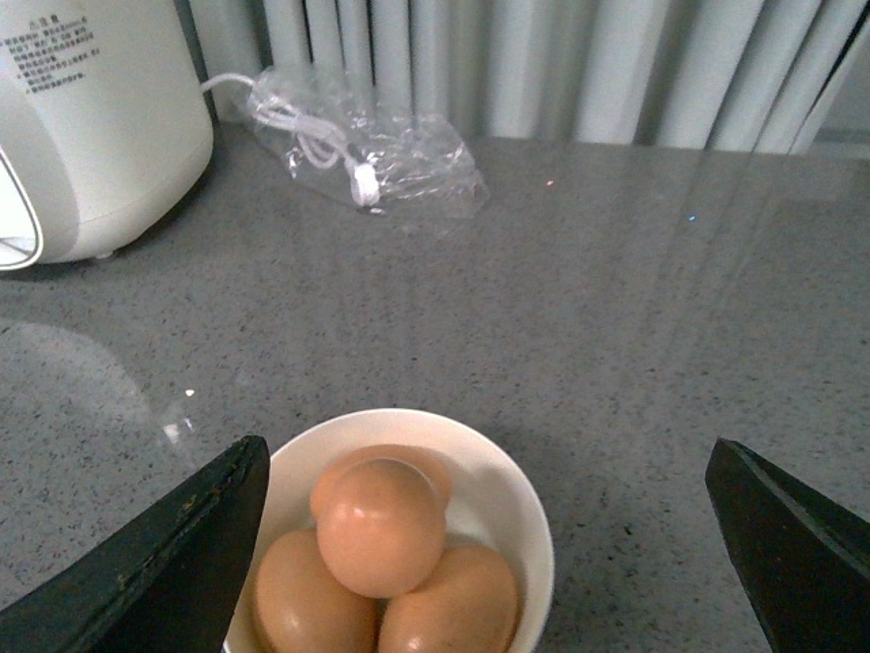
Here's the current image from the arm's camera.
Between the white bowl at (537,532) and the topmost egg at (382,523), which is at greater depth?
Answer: the white bowl
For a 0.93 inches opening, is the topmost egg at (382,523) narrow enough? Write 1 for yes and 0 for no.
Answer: 0
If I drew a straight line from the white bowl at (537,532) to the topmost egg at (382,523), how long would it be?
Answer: 0.064 meters
